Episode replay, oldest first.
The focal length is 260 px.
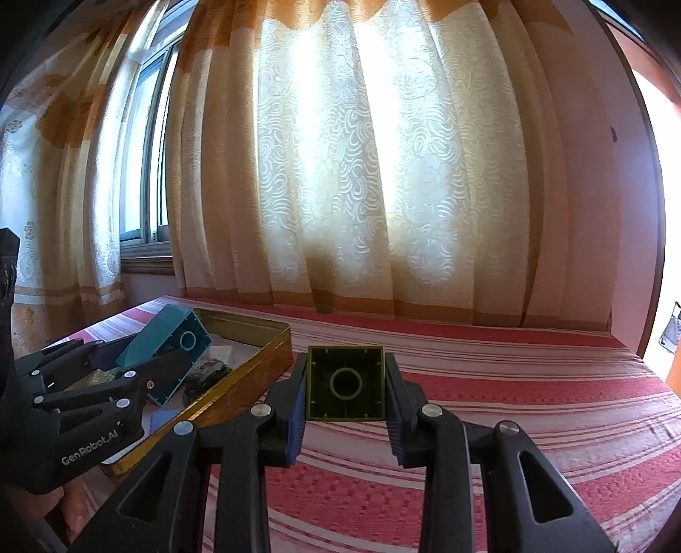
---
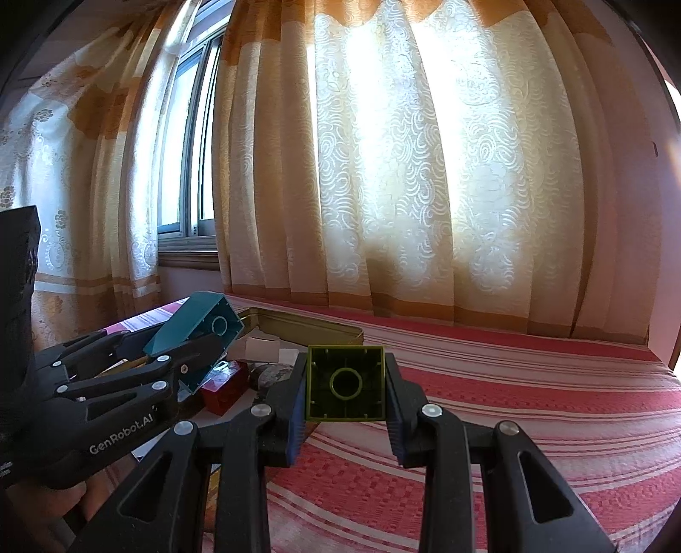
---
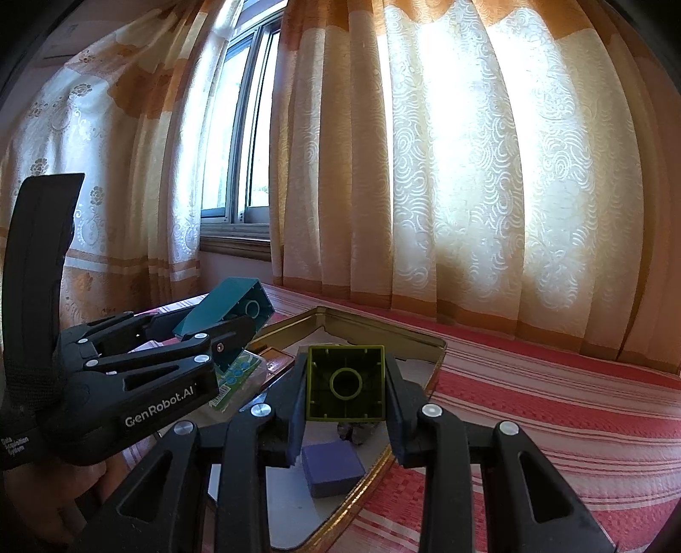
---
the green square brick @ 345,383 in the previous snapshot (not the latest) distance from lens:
0.101m
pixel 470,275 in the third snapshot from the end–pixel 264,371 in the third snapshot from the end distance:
0.368m
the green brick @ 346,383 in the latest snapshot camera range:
0.102m
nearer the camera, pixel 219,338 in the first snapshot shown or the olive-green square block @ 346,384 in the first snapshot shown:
the olive-green square block @ 346,384 in the first snapshot shown
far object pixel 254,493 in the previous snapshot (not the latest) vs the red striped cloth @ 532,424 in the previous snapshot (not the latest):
the red striped cloth @ 532,424 in the previous snapshot (not the latest)
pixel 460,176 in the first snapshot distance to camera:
0.372m
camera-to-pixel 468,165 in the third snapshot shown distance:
0.389m
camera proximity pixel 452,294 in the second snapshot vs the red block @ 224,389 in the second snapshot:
the red block @ 224,389 in the second snapshot
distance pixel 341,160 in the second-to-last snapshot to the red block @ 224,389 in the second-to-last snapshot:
0.417m
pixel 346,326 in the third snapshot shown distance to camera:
0.379m
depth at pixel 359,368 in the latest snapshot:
0.106m
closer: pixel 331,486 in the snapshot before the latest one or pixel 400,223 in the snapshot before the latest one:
pixel 331,486 in the snapshot before the latest one
